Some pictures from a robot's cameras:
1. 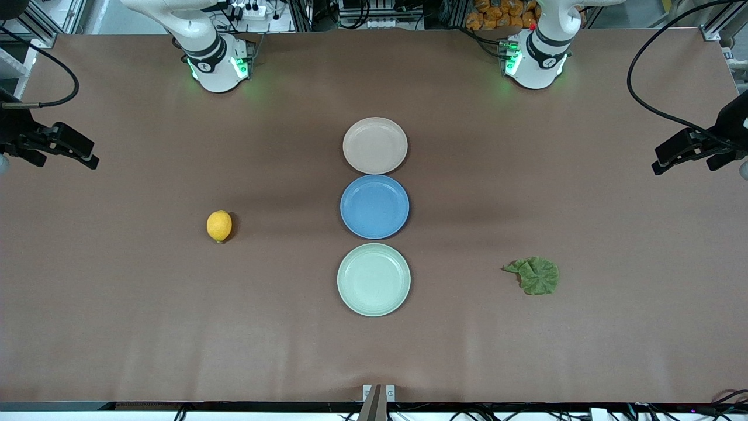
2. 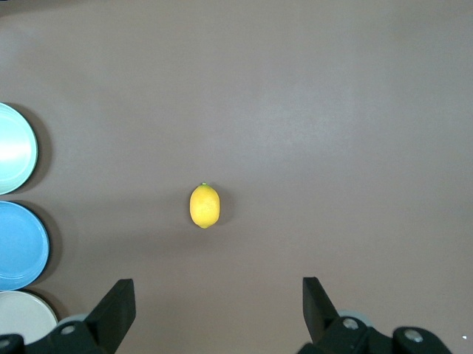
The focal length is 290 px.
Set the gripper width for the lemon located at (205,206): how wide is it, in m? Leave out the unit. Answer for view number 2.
0.06
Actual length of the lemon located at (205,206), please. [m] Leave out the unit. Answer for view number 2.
0.09
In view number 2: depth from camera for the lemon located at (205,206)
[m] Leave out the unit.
0.56
